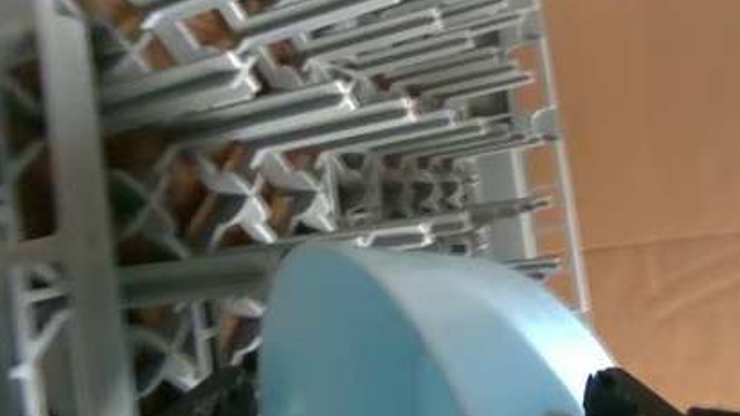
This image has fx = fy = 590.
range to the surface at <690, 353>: 0.71 meters
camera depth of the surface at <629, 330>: 0.75 meters
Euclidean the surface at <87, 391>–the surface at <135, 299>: 0.07 meters
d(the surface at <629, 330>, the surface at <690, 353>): 0.08 meters
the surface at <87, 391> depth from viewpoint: 0.11 meters
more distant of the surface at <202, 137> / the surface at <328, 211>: the surface at <328, 211>
